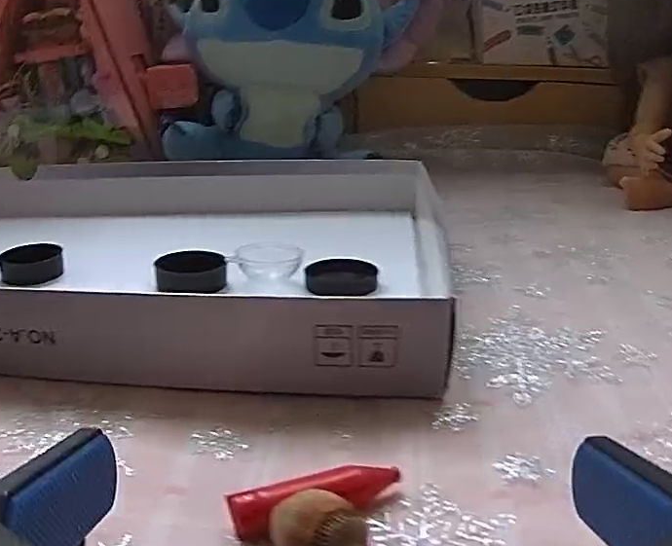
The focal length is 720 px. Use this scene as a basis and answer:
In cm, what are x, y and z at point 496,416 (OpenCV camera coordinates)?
(5.1, 4.5, 22.3)

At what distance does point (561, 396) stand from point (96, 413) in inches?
6.02

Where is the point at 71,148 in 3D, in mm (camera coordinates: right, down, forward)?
(-204, -95, 528)

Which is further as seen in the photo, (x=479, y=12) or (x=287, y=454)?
(x=479, y=12)

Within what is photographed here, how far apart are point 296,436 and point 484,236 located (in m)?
0.224

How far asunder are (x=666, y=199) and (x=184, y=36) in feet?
1.239

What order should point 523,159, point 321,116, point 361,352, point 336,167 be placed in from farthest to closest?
point 523,159, point 321,116, point 336,167, point 361,352

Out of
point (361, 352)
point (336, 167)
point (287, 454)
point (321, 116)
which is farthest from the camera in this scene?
point (321, 116)

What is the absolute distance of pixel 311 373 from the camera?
0.762ft

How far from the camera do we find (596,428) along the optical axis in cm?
21.2

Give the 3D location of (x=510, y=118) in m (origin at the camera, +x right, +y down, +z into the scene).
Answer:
(0.149, -0.132, 0.598)

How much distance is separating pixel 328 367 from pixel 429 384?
0.109 ft

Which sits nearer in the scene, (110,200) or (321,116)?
(110,200)

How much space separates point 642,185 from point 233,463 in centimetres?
37.4

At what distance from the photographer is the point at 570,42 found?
0.589 meters

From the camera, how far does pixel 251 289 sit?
32.2 centimetres

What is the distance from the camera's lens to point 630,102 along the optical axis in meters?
0.550

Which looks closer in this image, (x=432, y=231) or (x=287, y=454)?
(x=287, y=454)

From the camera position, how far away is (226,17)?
492mm

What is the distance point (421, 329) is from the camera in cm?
22.5

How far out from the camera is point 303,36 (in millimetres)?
487

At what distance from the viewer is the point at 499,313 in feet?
0.982

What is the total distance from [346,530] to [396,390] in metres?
0.082
